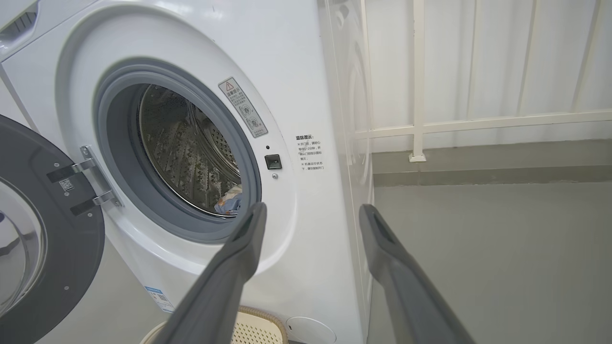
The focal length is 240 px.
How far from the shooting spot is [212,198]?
0.626m

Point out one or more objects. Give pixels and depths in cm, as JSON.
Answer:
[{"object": "white railing", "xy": [420, 124], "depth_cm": 93.1}]

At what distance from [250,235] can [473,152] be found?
1.182 metres

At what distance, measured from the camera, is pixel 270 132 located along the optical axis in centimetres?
29.8

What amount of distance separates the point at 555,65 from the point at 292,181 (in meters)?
1.055

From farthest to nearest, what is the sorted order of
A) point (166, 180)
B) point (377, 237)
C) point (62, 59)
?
point (166, 180), point (62, 59), point (377, 237)

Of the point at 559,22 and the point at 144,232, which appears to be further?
the point at 559,22

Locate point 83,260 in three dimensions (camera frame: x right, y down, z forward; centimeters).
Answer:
(-42.6, 16.8, 42.6)

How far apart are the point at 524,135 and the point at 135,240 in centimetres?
138.2

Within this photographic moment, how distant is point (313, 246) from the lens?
1.126 feet

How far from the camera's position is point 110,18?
28.0 centimetres

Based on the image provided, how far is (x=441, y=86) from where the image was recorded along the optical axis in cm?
88.4

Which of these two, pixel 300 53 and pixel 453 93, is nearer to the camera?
pixel 300 53

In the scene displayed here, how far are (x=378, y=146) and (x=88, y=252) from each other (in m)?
1.001

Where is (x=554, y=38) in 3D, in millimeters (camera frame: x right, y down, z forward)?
(826, -449, 728)

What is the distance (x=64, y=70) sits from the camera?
336mm

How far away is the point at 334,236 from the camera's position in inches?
12.71

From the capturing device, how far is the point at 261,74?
0.829 ft
